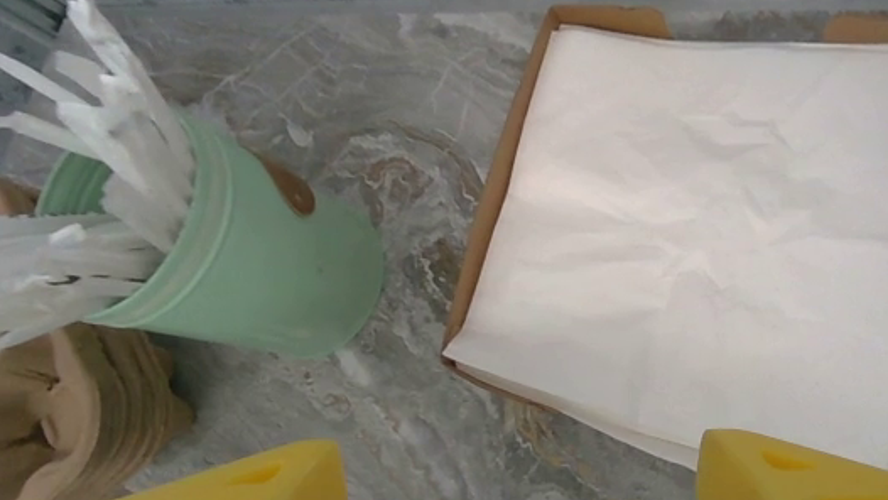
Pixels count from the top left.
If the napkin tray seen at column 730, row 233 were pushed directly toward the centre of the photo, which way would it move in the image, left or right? left
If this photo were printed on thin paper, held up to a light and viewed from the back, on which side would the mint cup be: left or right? right
